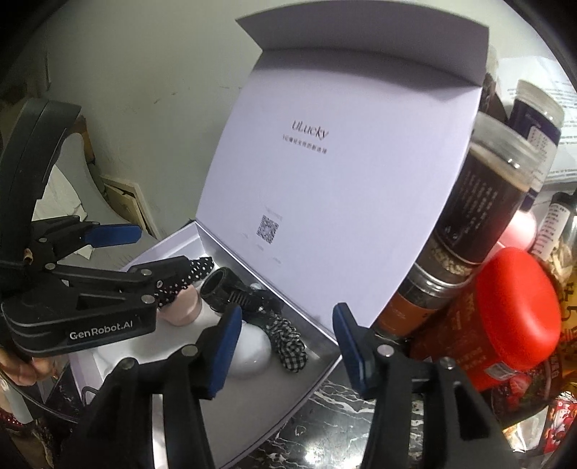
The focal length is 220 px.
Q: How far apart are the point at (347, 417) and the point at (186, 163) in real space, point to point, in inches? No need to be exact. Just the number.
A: 21
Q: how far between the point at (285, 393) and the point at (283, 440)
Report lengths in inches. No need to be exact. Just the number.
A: 2
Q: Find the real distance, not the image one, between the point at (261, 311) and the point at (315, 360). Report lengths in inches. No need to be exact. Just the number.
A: 3
